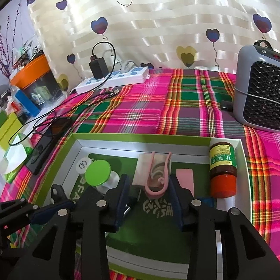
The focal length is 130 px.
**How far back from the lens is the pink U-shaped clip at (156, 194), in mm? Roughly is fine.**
114 mm

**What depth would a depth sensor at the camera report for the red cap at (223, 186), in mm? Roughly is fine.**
99 mm

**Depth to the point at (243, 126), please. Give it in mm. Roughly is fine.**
162 mm

